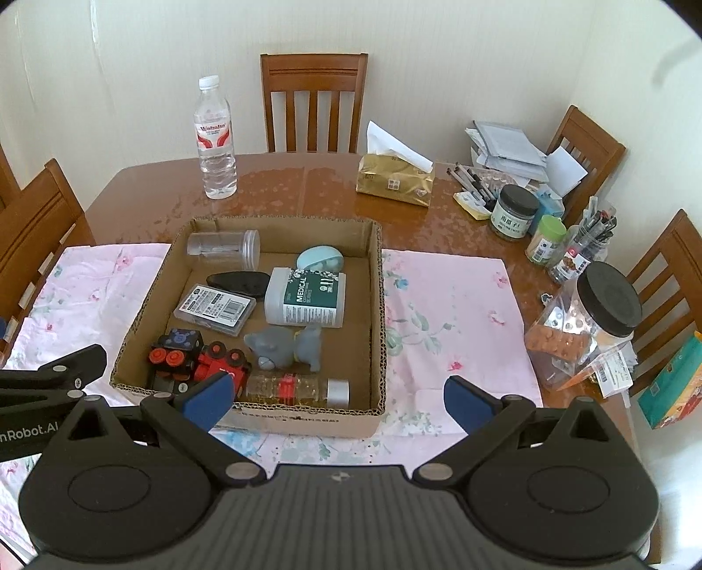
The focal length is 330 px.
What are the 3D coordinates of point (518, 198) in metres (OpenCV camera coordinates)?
(0.285, -0.166, 0.453)

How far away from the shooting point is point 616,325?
23.7 cm

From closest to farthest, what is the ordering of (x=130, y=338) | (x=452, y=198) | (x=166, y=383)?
(x=130, y=338)
(x=166, y=383)
(x=452, y=198)

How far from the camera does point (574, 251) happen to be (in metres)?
0.393

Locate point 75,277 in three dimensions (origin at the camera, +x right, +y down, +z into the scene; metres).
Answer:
(-0.432, -0.039, 0.398)

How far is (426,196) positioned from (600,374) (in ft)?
1.283

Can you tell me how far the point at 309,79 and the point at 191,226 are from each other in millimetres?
904

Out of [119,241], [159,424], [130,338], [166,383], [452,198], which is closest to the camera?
[159,424]

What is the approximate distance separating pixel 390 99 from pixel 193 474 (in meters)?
1.326

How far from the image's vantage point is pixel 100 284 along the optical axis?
39.5 centimetres

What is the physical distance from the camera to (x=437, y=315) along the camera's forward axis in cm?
39.7

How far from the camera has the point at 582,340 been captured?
293mm

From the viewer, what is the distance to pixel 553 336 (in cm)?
34.4

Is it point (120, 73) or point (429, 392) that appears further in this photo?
point (120, 73)

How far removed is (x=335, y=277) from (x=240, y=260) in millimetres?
123

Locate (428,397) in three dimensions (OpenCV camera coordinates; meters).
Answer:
(0.093, 0.102, 0.328)

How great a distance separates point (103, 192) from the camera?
21.84 inches

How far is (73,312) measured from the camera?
359 millimetres

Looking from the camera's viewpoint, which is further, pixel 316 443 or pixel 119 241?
pixel 119 241

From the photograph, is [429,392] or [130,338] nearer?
[130,338]

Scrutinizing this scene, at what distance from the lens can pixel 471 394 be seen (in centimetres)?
10.7

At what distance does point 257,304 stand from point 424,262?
0.780ft

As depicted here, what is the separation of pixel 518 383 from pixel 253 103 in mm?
1257
